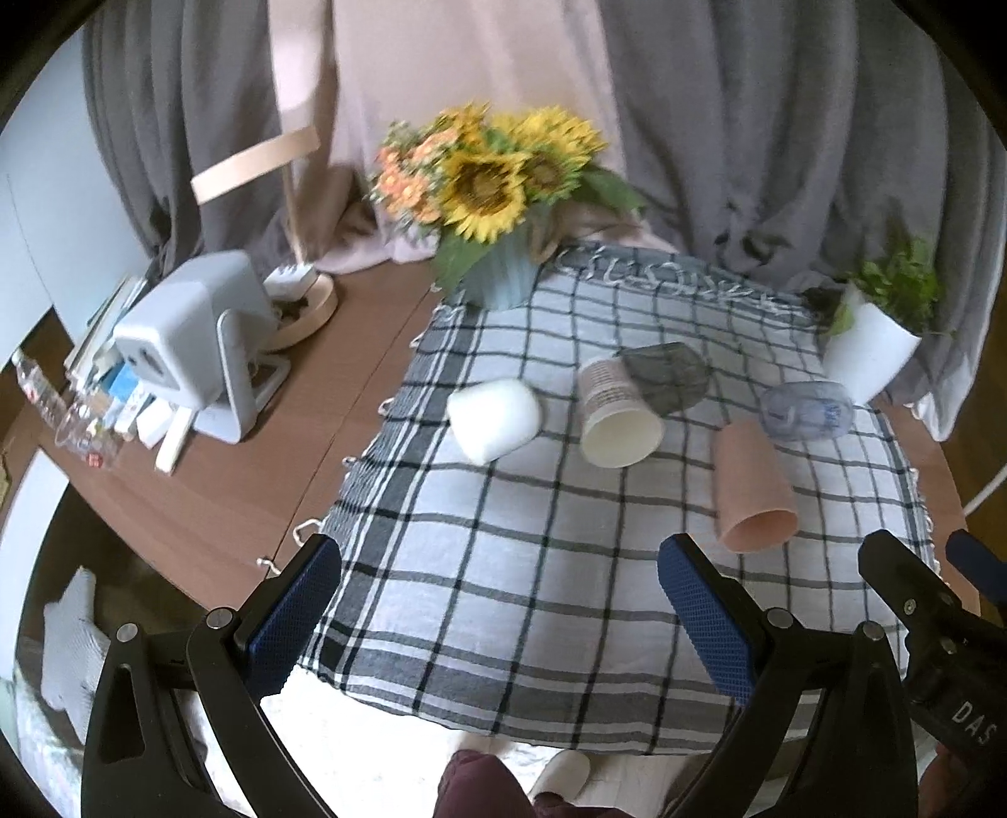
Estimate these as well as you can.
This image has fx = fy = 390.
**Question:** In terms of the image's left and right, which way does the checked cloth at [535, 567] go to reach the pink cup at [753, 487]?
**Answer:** right

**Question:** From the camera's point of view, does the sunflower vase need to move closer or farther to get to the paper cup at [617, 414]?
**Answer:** closer

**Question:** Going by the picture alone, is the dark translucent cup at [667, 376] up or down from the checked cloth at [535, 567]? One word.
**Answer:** up

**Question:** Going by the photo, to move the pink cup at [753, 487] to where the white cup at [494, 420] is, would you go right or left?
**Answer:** left

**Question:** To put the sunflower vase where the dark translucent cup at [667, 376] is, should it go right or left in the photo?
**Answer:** right

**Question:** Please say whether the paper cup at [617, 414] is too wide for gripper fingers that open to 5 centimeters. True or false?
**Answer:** True.

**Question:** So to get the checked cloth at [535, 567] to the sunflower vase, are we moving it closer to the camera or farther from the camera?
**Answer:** farther

